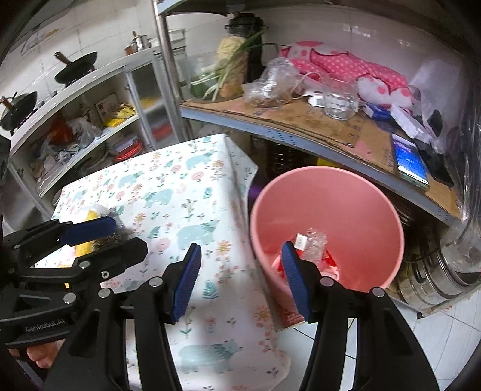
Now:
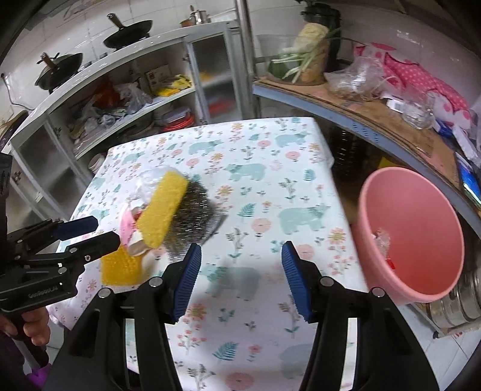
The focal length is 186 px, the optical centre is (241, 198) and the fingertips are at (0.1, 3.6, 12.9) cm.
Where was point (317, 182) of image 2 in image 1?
[213, 198]
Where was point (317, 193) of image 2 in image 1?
[212, 209]
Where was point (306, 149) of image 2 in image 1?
[210, 168]
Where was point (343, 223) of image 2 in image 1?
[230, 235]
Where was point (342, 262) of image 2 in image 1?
[226, 271]
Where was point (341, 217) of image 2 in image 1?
[230, 229]
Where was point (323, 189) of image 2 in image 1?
[217, 204]
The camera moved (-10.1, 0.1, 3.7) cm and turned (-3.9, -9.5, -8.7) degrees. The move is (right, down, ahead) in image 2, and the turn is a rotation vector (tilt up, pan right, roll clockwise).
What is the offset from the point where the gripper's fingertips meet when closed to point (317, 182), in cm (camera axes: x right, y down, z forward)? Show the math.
Match in image 1: (213, 198)
Lens distortion: too large to triangulate
Depth by eye: about 24.5 cm
Right of the camera: about 10.8 cm
Down from the camera: about -2.3 cm
From the fingertips = (right, down, depth) - fingertips = (10.8, -2.3, 24.5) - (0.1, 3.6, 12.9) = (10.7, -5.9, 11.6) cm
Between the fingers? no
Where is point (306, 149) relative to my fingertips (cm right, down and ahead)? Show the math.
Match in image 1: (210, 168)
Lens distortion: too large to triangulate
Depth by eye: about 29.3 cm
Right of the camera: about 11.1 cm
Down from the camera: about -8.2 cm
From the fingertips = (right, down, depth) - fingertips = (11.1, -8.2, 29.3) - (0.1, 3.6, 12.9) = (11.0, -11.8, 16.4) cm
Between the fingers? no
